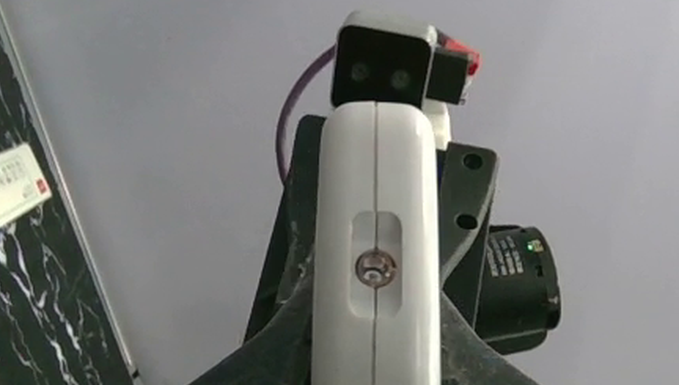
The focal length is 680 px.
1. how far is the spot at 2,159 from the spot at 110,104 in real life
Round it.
23 centimetres
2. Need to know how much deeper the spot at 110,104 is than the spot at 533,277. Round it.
49 centimetres
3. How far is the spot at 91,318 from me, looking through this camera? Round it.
75 centimetres
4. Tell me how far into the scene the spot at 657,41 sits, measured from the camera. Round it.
74 centimetres
